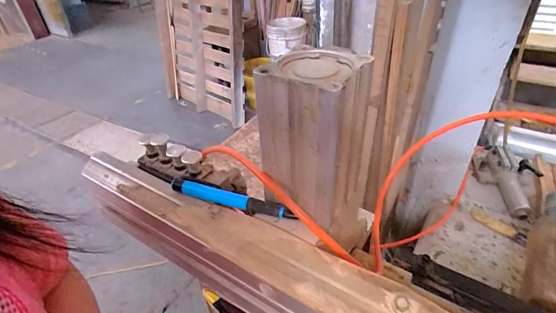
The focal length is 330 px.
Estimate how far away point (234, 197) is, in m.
0.282
